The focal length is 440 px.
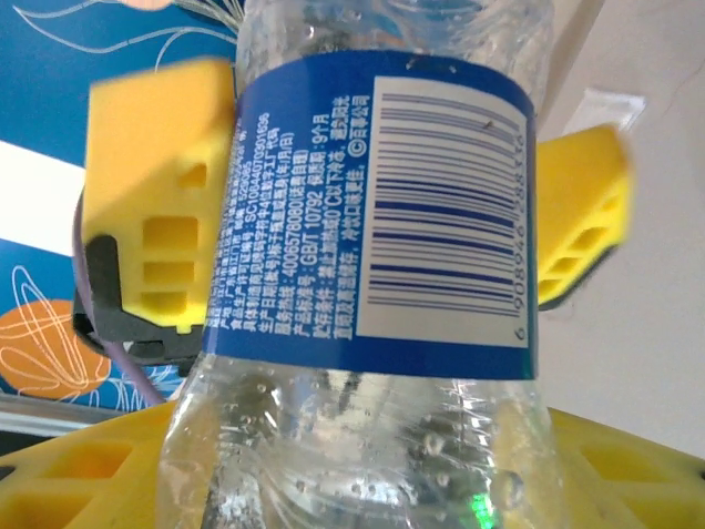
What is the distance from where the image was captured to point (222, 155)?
0.076 metres

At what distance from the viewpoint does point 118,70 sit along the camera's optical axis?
20.71 inches

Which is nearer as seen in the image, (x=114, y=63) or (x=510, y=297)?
(x=510, y=297)

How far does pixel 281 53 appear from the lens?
0.073 m

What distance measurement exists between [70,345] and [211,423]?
26.92 inches

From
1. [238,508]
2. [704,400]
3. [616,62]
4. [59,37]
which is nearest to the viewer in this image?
[238,508]

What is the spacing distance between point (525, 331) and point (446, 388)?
19mm

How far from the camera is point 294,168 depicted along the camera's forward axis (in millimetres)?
64

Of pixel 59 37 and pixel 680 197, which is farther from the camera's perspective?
pixel 59 37

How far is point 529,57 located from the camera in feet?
0.258

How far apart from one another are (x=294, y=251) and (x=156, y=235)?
0.039 m

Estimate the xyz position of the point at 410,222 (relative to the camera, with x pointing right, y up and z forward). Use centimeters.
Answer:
(0.8, 0.6, 6.1)

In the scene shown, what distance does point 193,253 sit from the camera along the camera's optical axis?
0.091m

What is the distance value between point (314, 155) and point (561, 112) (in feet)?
2.140

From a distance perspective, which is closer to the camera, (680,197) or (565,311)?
(680,197)

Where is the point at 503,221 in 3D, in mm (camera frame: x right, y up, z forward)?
(24, 7, 68)

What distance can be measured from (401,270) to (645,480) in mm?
49

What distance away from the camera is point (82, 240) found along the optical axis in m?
0.081

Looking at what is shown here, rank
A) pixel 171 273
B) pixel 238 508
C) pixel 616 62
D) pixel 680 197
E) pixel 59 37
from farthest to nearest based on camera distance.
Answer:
pixel 616 62 → pixel 59 37 → pixel 680 197 → pixel 171 273 → pixel 238 508

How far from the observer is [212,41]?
545 millimetres

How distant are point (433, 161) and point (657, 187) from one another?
0.494 meters

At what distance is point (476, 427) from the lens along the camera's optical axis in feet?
0.202

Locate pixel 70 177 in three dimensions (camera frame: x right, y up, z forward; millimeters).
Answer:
(-361, 111, 551)
